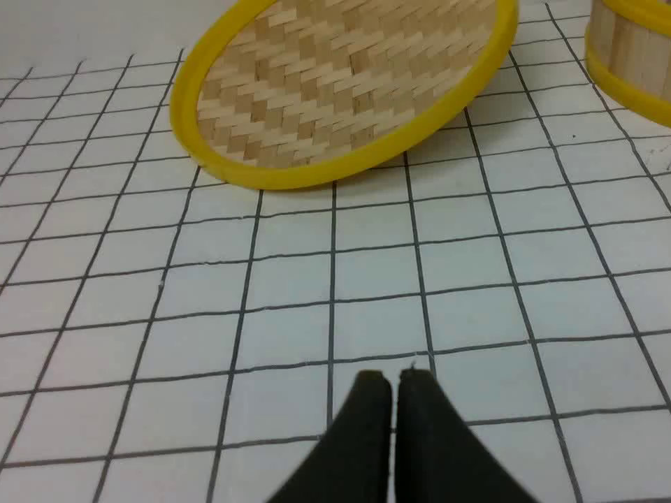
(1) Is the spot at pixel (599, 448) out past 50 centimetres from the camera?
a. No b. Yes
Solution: a
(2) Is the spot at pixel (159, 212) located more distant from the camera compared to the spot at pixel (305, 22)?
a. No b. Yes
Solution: a
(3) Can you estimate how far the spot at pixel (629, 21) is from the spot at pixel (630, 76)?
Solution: 4 centimetres.
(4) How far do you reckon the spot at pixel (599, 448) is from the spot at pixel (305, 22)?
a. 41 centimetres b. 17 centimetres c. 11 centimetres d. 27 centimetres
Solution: a
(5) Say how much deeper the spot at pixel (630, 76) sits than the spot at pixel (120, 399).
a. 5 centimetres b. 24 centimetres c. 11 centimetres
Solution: c
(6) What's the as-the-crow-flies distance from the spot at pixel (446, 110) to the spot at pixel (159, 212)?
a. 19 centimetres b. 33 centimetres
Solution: a
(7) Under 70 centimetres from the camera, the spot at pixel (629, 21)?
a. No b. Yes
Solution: b
